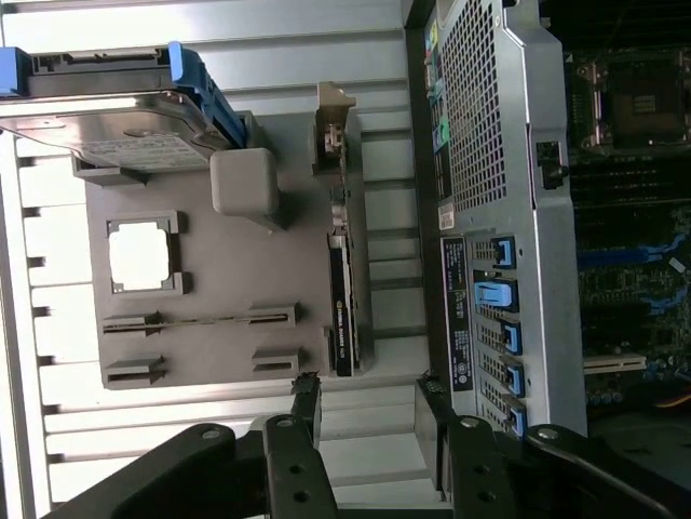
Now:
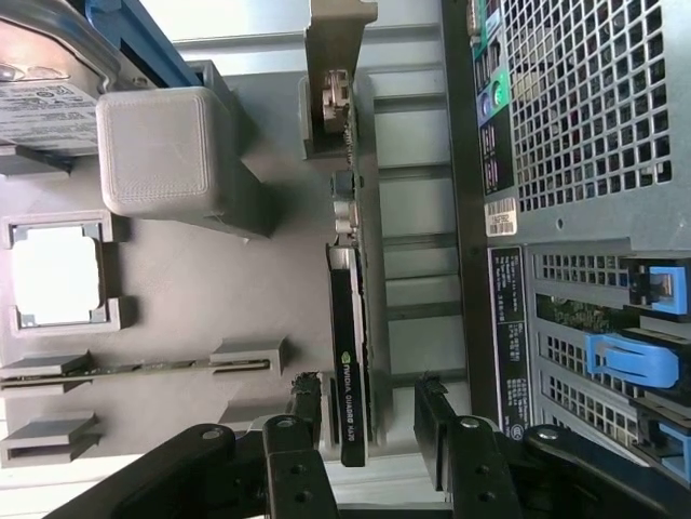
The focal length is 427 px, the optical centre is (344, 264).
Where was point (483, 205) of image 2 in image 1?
[437, 208]
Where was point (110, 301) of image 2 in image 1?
[175, 274]
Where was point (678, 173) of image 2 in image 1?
[508, 193]
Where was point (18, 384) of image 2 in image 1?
[115, 329]
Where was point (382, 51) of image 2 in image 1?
[367, 97]
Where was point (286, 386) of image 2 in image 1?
[298, 336]
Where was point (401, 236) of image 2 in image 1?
[380, 229]
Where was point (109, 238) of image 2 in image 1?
[176, 230]
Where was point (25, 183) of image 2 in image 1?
[114, 191]
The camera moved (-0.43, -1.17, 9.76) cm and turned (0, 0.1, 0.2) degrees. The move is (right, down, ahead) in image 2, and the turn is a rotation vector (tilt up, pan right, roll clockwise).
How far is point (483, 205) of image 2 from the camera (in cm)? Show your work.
In image 1: (437, 208)
Lens distortion: small
With the camera's turn undone = (437, 208) rotated by (0, -0.1, -0.2) degrees = (436, 208)
Parallax in x = 436 − 483 = -47 px
Pixels from centre = 436 − 344 = 92 px
Depth = (focal length × move right − pixels from centre × move ahead) ÷ parallax = (427 × (-0.43) − 92 × 9.76) ÷ (-47) = (-183.61 − 897.92) ÷ (-47) = -1081.53 ÷ (-47) = 23.0 cm
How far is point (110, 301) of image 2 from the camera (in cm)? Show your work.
In image 1: (175, 274)
Lens distortion: small
With the camera's turn undone = (175, 274) rotated by (0, -0.1, -0.2) degrees = (174, 275)
Parallax in x = 174 − 110 = 64 px
Pixels from centre = 174 − 344 = -170 px
Depth = (focal length × move right − pixels from centre × move ahead) ÷ parallax = (427 × (-0.43) − (-170) × 9.76) ÷ 64 = (-183.61 − (-1659.2)) ÷ 64 = 1475.59 ÷ 64 = 23.1 cm
